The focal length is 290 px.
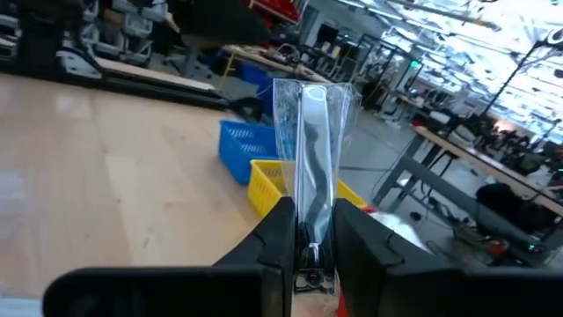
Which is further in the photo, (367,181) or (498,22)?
(498,22)

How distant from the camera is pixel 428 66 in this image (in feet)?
14.825

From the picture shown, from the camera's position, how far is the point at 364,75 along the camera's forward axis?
5.472 m

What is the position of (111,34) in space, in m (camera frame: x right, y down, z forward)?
(-1.107, -0.805, 1.814)

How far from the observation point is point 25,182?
26.9 cm

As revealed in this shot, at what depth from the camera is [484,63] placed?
3943 mm

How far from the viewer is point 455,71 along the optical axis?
4.231 meters

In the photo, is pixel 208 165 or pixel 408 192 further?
pixel 408 192

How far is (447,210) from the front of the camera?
2.689 m

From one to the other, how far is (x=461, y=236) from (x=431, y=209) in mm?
371

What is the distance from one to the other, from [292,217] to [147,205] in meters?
0.273

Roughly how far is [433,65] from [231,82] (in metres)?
3.154

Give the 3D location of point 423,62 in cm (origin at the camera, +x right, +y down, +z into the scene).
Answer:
(226.7, -156.8, 457.0)

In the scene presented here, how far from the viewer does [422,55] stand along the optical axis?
15.004 feet

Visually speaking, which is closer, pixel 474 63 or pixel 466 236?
pixel 466 236

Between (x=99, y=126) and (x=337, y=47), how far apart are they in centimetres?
531.3

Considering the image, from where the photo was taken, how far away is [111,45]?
182.0 centimetres
